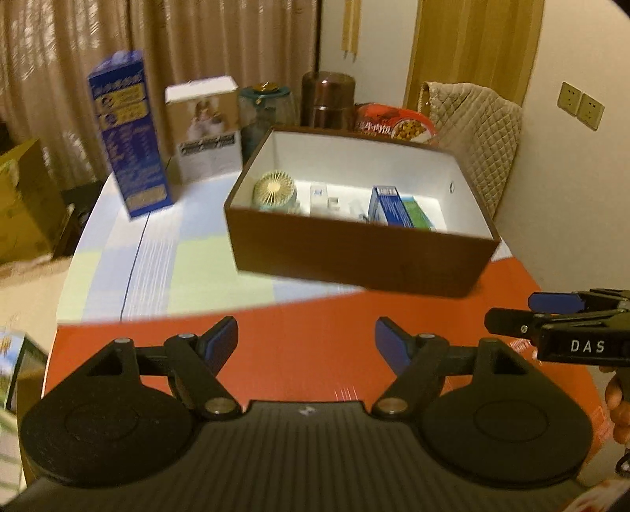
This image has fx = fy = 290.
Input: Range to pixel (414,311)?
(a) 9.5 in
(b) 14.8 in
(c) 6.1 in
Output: b
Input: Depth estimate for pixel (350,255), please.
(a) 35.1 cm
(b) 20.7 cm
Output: a
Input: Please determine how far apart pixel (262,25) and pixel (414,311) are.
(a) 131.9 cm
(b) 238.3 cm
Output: a
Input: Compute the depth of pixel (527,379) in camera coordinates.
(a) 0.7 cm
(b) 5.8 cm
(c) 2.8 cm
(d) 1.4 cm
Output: b
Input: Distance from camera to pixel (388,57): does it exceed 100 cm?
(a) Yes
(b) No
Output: b
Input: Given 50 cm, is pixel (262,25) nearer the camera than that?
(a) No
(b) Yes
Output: a
